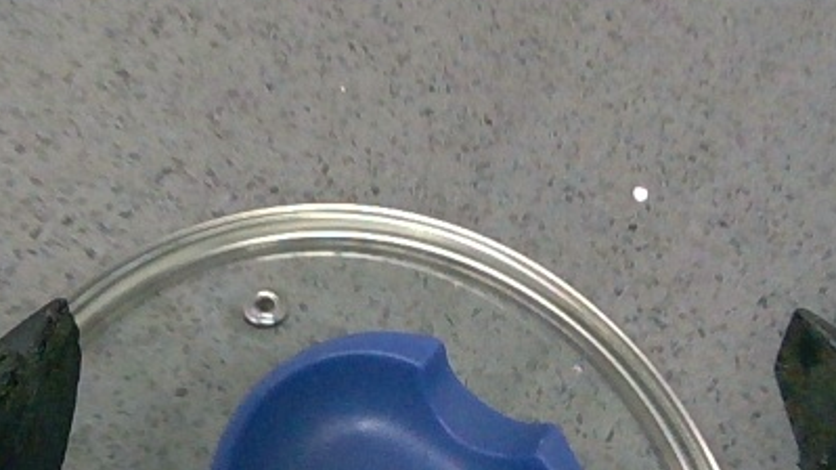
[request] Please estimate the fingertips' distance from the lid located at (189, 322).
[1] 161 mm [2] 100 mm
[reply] 2
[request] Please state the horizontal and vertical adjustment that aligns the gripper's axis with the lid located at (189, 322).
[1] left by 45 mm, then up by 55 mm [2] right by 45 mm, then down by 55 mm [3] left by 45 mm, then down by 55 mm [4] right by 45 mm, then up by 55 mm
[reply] 3
